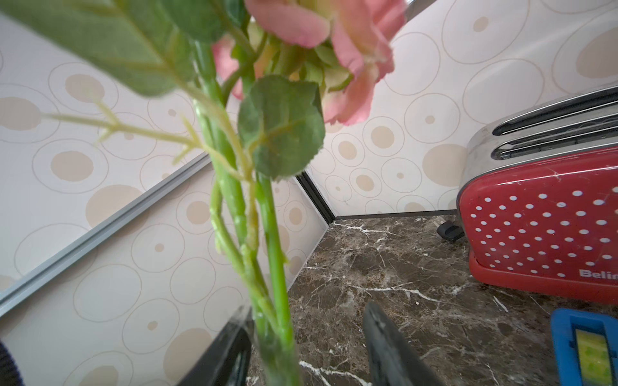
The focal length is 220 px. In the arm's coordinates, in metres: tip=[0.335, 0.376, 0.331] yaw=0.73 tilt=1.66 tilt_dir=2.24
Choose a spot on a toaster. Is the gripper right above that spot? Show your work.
Toaster: pixel (537, 197)
Spot straight below the gripper: (309, 314)
Error right in the picture ≈ 0.208 m
Error up in the picture ≈ 0.153 m
Picture right, in the arm's axes = (cos(yaw), sin(yaw)) = (cos(0.73), sin(0.73)) = (0.745, 0.667)
Picture up, in the arm's axes = (-sin(yaw), cos(yaw)) = (-0.667, 0.745)
Move = error right * picture right + error up * picture up = 0.208 * (0.745, 0.667) + 0.153 * (-0.667, 0.745) = (0.053, 0.253) m
Target = tip + move = (0.335, 0.376) + (0.053, 0.253) = (0.388, 0.629) m
Length of the move = sqrt(0.053^2 + 0.253^2) = 0.258 m
Lined up (within 0.02 m)? 0.258 >= 0.02, so no
